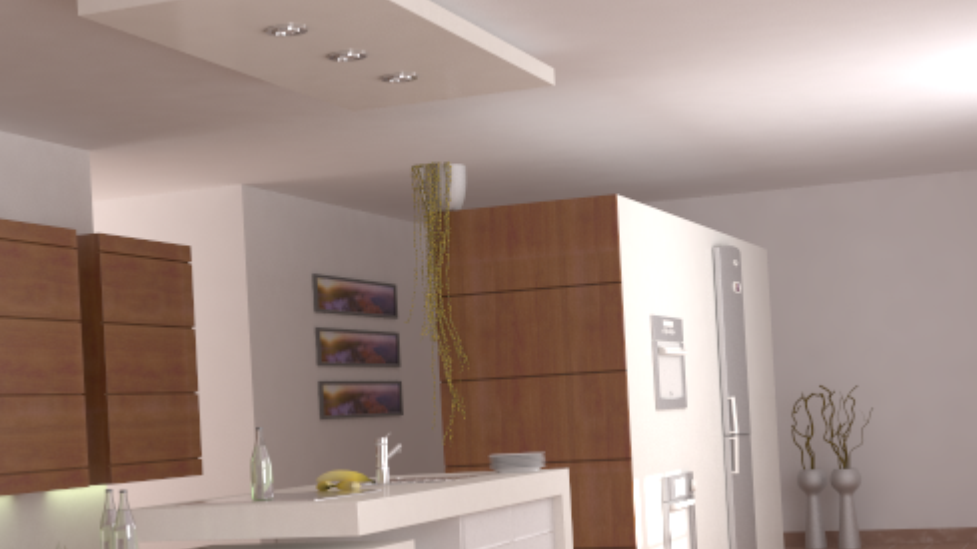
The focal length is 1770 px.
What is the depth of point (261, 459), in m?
5.564
